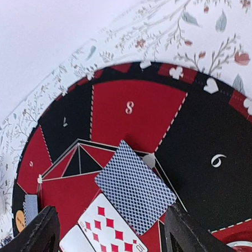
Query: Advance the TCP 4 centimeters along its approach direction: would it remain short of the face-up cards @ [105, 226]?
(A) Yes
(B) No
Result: A
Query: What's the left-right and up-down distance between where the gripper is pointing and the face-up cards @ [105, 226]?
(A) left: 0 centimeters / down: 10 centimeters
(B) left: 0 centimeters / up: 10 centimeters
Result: A
